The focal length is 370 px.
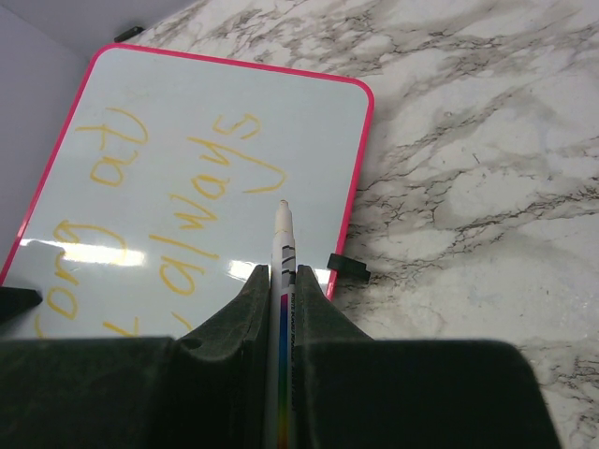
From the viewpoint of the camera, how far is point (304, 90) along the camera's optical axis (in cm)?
35.3

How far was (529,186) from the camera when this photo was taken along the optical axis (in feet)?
0.932

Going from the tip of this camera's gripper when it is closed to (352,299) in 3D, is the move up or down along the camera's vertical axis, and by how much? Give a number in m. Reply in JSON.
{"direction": "down", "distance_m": 0.047}

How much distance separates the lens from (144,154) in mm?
346

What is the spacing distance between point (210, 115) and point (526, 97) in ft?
0.917

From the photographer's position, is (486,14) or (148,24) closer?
(486,14)

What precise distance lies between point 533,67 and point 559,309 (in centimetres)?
19.9

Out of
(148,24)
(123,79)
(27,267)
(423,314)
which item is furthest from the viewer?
(148,24)

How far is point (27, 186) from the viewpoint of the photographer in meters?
0.683

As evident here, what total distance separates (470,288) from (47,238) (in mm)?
370

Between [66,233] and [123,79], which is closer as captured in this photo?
[66,233]

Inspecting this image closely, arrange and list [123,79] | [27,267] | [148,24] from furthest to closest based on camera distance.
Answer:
[148,24] > [123,79] > [27,267]

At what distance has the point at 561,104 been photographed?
0.288m

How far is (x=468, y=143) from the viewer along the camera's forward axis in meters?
0.317

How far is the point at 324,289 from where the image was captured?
31.1 centimetres

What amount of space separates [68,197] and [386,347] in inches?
15.02

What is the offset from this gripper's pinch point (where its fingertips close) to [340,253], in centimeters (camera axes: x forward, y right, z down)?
(16.5, 3.9, 0.4)

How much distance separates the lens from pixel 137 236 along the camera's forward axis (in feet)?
1.074

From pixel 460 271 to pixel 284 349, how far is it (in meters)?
0.227

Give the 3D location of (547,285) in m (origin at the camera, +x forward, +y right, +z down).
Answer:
(0.261, 0.177, 0.042)

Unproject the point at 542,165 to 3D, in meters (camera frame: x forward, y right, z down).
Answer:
(0.283, 0.187, -0.048)

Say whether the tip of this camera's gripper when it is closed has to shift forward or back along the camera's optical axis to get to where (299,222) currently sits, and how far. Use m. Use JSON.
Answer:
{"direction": "forward", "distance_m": 0.173}

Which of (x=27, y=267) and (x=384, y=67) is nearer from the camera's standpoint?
(x=27, y=267)

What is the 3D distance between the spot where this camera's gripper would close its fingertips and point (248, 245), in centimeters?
17.6

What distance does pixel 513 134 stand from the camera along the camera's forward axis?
0.985 feet

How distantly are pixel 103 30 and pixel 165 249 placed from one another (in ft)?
2.021

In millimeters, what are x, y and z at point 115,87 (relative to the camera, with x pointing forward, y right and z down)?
(365, -187, -139)
